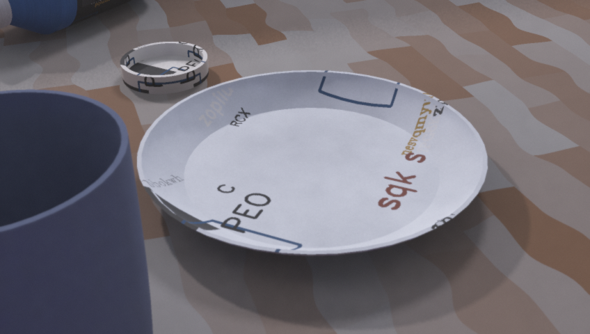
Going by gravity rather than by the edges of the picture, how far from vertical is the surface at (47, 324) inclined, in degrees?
1°

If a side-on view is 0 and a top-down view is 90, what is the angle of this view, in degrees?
33°

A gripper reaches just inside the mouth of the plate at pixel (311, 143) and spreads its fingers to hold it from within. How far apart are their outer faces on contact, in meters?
0.161 m

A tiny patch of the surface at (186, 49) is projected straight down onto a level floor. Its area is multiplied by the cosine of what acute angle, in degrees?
89°

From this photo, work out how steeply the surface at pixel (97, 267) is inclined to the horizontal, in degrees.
90°

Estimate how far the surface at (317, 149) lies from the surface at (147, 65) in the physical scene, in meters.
0.150 m

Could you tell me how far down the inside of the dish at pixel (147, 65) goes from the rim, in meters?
0.009 m

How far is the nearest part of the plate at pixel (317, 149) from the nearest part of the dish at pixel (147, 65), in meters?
0.036 m

